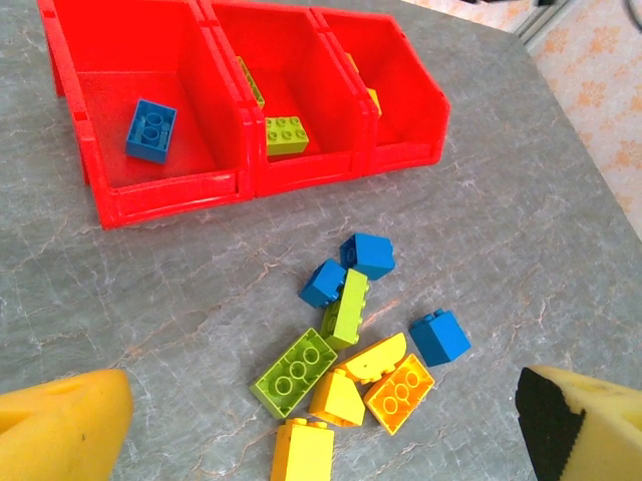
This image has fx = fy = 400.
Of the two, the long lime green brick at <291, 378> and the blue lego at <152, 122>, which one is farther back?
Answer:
The blue lego, it's more distant.
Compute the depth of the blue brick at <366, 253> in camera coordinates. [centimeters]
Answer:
35.9 centimeters from the camera.
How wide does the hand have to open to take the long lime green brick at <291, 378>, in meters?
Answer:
Best guess: 0.033 meters.
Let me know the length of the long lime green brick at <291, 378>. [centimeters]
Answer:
Roughly 6.6 centimeters at its longest.
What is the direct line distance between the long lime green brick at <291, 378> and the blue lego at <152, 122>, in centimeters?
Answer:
Somewhere around 24.8 centimeters.
